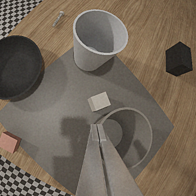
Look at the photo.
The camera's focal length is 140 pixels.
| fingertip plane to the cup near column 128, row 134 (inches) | 2.5 |
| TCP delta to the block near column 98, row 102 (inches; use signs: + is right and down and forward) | 0.4, -0.3, 2.8 |
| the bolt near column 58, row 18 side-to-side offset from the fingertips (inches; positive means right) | -2.7 |
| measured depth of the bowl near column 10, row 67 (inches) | 9.1 |
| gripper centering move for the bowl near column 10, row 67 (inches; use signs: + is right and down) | -6.0, -2.7 |
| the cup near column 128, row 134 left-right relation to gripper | right |
